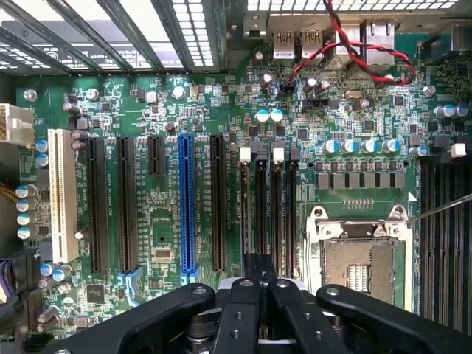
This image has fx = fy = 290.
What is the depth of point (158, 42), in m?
0.151
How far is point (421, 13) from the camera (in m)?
0.161
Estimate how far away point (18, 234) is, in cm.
18.9
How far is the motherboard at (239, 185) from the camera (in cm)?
19.6
